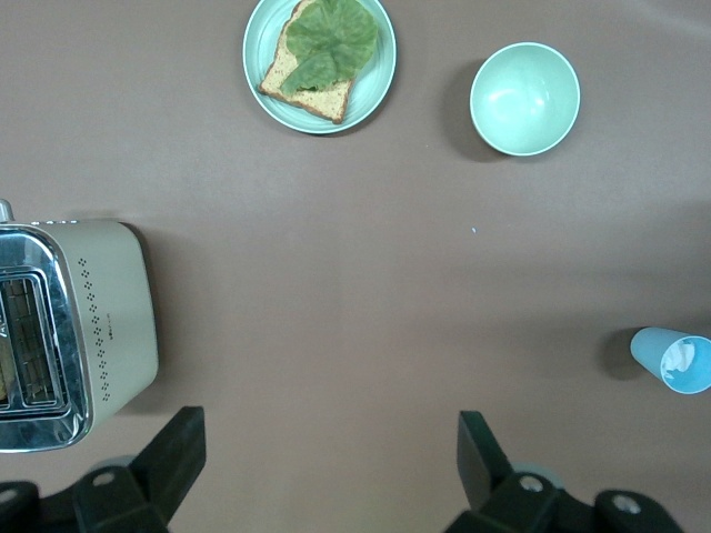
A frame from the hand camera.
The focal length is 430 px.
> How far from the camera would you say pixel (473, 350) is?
62.9 cm
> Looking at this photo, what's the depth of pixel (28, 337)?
47.2 cm
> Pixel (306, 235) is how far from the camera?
61.0 cm
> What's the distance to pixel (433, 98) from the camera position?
58.0 cm
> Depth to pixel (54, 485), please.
67.1 cm
